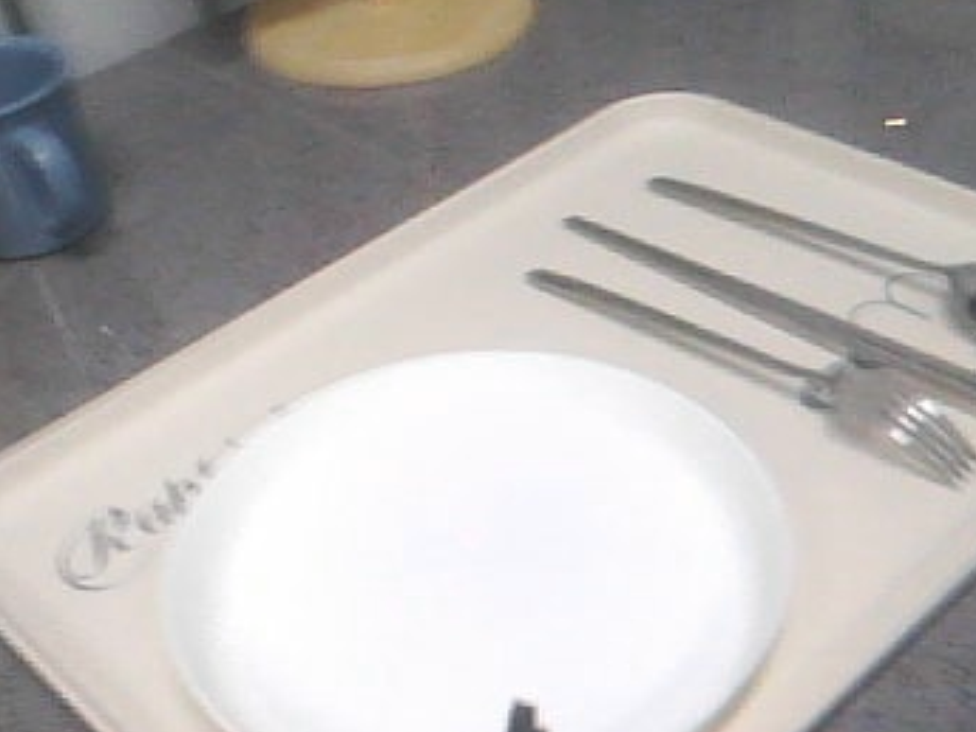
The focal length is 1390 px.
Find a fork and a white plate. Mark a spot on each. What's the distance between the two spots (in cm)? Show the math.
Fork: pixel (895, 424), depth: about 46.1 cm
White plate: pixel (458, 537), depth: about 43.8 cm
Difference in the image plane: about 14.9 cm
Depth difference = 46.1 - 43.8 = 2.3 cm
Distance = sqrt(difference in the image plane^2 + depth difference^2) = sqrt(14.9^2 + 2.3^2) = 15.1 cm
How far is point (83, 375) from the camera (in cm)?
52.9
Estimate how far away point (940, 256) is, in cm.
52.8
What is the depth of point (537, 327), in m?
0.52
